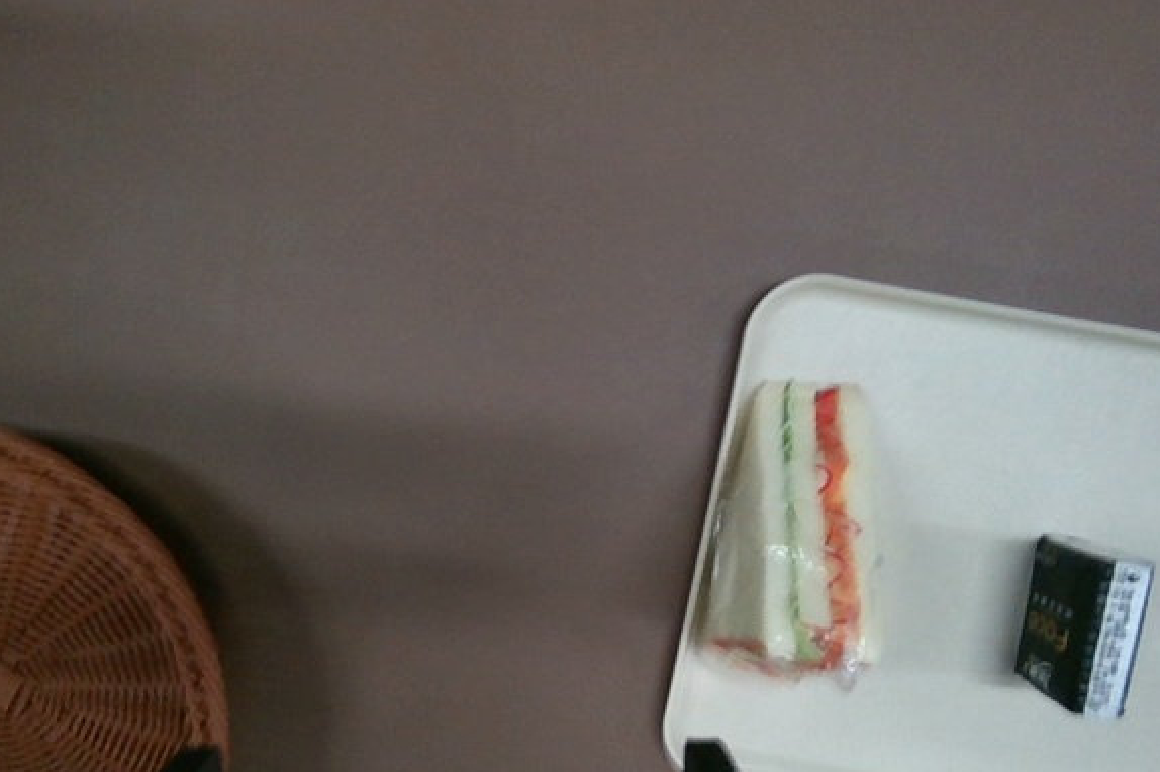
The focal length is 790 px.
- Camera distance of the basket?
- It's roughly 41.8 centimetres from the lens.
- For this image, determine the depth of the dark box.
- It's 34.2 centimetres away.
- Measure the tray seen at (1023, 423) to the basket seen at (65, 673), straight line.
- Approximately 51.2 centimetres.
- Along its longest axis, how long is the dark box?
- 7.2 centimetres.
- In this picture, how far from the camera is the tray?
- Maybe 38.4 centimetres.
